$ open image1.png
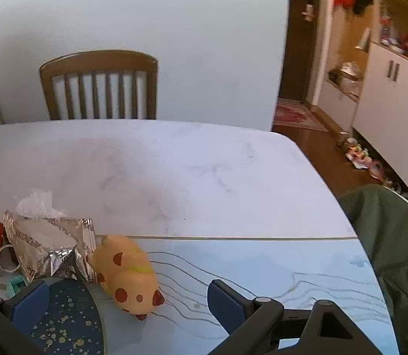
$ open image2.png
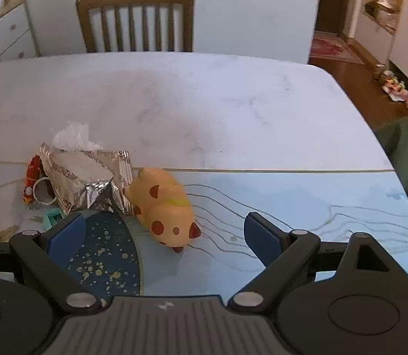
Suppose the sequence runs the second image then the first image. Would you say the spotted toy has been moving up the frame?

No.

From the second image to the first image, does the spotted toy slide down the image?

Yes.

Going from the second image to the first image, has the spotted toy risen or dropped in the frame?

Dropped.

